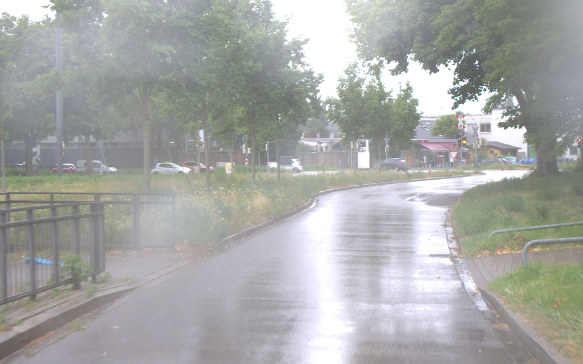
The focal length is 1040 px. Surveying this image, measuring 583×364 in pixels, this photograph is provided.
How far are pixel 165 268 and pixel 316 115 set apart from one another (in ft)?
65.8

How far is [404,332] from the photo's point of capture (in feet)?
31.1

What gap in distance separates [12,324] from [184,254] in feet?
24.7

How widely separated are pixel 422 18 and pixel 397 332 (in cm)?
2839

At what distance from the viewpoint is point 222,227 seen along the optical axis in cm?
1765

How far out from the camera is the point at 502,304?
10753 millimetres

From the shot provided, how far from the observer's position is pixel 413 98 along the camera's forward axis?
240 feet

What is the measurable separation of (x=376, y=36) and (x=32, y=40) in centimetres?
3874

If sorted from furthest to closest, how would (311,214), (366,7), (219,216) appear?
(366,7)
(311,214)
(219,216)

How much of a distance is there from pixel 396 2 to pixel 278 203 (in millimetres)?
19374

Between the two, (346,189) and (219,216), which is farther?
(346,189)

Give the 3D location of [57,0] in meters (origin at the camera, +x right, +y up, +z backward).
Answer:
(-4.60, 3.50, -20.59)

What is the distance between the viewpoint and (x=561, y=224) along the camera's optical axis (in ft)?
62.9

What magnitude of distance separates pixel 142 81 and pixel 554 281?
1054cm

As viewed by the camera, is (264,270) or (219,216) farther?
(219,216)

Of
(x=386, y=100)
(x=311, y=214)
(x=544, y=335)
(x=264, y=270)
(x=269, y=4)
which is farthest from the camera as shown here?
(x=386, y=100)

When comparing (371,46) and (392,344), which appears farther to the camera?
(371,46)

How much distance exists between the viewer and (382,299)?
11.8 m

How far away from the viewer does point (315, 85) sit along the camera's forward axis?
39.9m

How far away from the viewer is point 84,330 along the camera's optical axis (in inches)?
367

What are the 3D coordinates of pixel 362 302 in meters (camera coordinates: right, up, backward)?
(0.79, -1.35, -11.36)

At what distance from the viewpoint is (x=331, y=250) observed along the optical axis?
17.6 metres

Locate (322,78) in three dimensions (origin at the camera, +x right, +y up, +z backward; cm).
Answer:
(125, 382, -4000)
